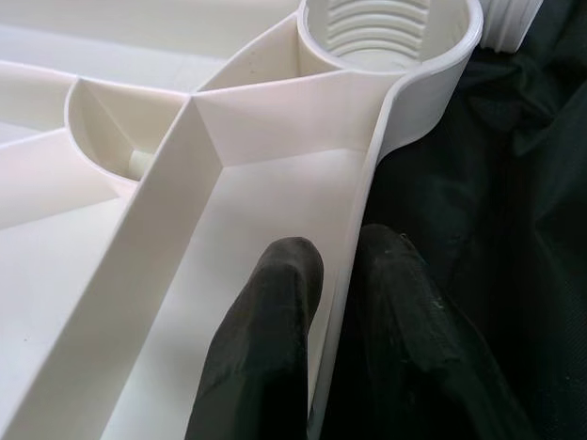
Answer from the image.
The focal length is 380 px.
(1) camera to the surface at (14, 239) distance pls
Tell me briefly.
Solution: Depth: 0.152 metres.
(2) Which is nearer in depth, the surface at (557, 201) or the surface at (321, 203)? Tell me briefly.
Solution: That would be the surface at (557, 201).
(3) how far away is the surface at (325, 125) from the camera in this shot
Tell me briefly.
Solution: 0.134 metres, roughly.
